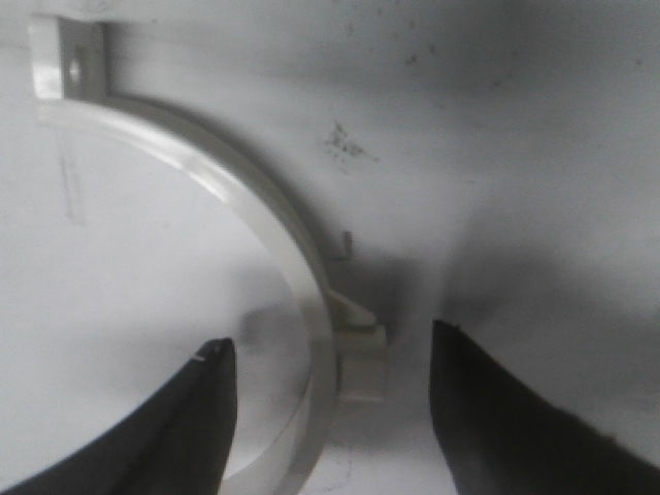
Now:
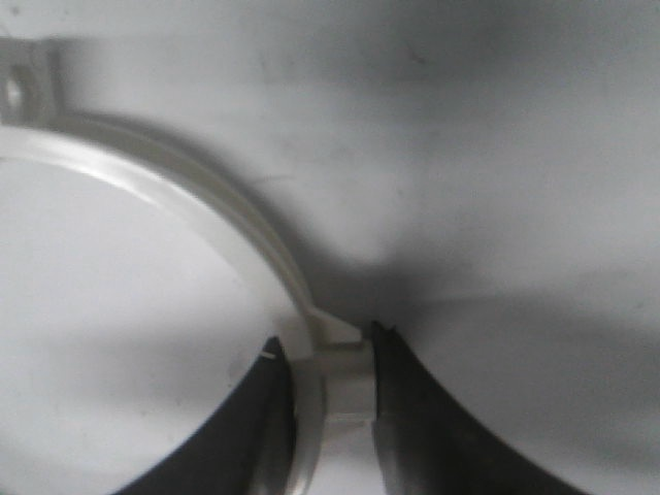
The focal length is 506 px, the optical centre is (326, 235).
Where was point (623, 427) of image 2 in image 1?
out of view
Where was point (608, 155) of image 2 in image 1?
out of view
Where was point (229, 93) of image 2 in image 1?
out of view
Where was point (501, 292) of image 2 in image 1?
out of view
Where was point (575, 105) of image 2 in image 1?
out of view
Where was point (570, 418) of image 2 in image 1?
out of view
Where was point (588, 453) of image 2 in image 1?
out of view
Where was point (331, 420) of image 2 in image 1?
moved
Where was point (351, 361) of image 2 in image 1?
moved
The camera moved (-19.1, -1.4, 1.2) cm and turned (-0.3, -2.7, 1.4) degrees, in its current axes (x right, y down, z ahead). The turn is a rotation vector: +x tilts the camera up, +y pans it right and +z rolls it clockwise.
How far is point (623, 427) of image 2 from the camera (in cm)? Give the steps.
Same point in image 1: out of view, so can't triangulate
Depth by eye ≈ 13.3 cm
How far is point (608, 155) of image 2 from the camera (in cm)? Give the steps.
Same point in image 1: out of view, so can't triangulate
Depth by eye ≈ 11.4 cm
